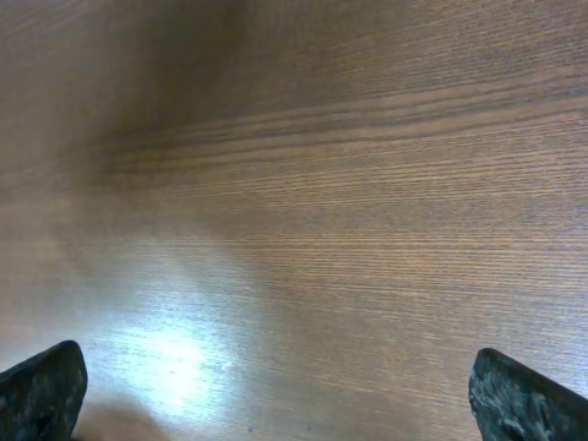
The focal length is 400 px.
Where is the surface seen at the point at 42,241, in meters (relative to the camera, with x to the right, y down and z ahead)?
(-0.301, 0.026, 0.463)

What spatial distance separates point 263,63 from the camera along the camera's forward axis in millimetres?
304

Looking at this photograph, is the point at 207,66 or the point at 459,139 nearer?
the point at 459,139

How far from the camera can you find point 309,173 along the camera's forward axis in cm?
29.6

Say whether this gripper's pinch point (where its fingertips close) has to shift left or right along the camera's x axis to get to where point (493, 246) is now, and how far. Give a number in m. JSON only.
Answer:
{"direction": "right", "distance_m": 0.125}

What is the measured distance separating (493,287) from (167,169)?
0.28 meters

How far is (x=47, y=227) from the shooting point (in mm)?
456

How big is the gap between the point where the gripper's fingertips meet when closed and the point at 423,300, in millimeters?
196

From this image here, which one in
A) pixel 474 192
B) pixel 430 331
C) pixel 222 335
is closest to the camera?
pixel 474 192

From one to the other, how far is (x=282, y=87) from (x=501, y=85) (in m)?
0.15

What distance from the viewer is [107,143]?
0.39m

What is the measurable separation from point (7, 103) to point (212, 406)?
428 mm

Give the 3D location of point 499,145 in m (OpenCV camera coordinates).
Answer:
(0.122, -0.045, 0.239)

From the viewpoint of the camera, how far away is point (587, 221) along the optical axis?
0.733 feet

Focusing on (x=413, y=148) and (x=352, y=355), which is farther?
(x=352, y=355)

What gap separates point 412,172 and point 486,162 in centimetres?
4.4

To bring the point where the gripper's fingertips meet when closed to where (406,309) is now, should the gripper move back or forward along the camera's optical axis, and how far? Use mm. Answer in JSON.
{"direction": "forward", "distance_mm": 179}

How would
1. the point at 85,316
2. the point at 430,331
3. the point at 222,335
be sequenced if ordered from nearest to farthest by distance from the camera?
the point at 430,331
the point at 222,335
the point at 85,316

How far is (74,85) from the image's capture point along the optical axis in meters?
0.41

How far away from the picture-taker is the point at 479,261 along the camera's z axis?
0.25m

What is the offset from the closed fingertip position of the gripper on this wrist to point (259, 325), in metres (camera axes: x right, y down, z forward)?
(-0.026, 0.053, 0.237)

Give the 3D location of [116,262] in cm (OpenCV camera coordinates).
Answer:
(-18.4, 4.4, 40.6)

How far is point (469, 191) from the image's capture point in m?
0.25

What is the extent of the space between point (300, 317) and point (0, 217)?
43.8 centimetres

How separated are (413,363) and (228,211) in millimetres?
183

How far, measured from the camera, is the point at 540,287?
237 mm
